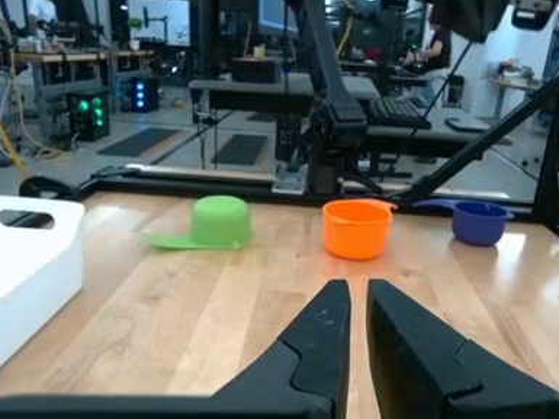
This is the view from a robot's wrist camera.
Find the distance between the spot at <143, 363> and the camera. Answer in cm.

37.0

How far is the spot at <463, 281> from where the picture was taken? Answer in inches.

20.5

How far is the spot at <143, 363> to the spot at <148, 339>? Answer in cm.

3.2

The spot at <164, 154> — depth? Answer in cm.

429.1

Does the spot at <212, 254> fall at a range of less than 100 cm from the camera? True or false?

true

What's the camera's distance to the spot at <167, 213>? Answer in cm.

69.7

